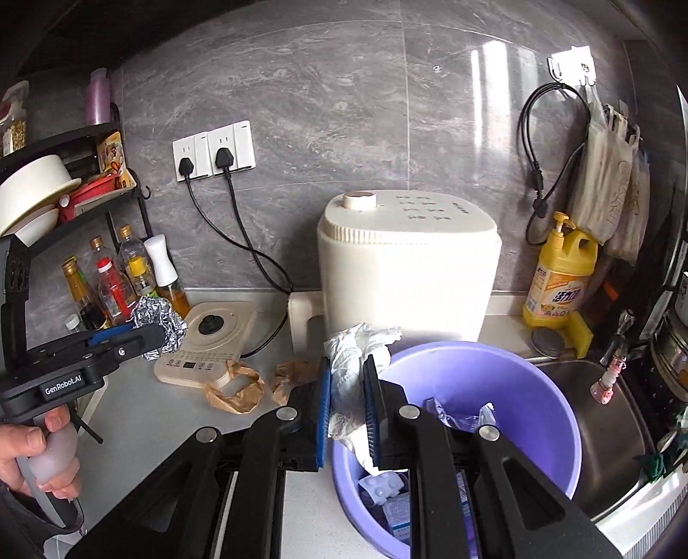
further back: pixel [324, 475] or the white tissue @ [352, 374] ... pixel [324, 475]
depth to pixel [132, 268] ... 41 centimeters
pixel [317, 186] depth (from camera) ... 42 centimeters
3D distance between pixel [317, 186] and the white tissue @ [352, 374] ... 38 centimeters
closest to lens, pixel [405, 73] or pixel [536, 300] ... pixel [405, 73]
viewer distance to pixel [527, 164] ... 34 centimeters
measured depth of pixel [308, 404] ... 9 centimeters
